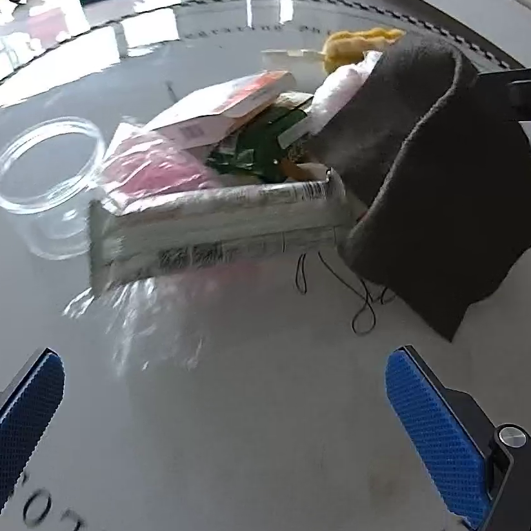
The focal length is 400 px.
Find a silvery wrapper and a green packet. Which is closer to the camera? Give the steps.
Silvery wrapper: pixel (217, 226), depth ≈ 19.5 cm
Green packet: pixel (257, 149), depth ≈ 25.1 cm
Comparison: 19.5 < 25.1
Closer to the camera: silvery wrapper
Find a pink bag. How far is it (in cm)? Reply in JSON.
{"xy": [154, 168], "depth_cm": 22.5}
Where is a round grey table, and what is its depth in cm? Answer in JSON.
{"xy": [224, 451], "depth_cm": 18.5}
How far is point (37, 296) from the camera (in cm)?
24.4
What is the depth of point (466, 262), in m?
0.195
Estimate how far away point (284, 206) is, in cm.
19.7
